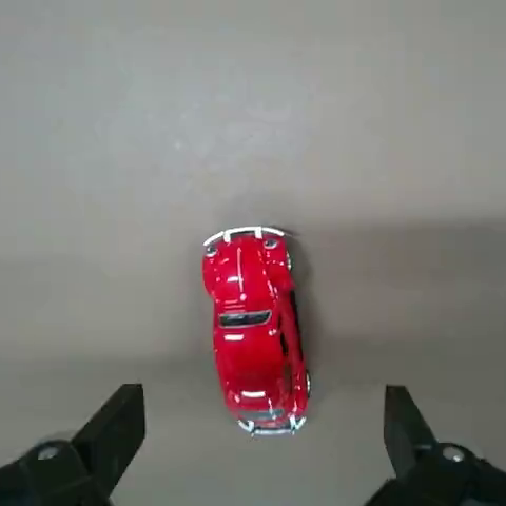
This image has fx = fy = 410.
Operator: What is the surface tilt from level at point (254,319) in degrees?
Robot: 35°
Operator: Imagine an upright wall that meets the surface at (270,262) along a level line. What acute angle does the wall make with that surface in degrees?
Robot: 61°
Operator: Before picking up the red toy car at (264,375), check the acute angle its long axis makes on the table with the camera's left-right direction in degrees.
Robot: 79°
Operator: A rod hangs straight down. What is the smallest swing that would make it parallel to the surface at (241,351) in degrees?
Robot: 85°
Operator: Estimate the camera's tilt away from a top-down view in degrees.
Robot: 15°
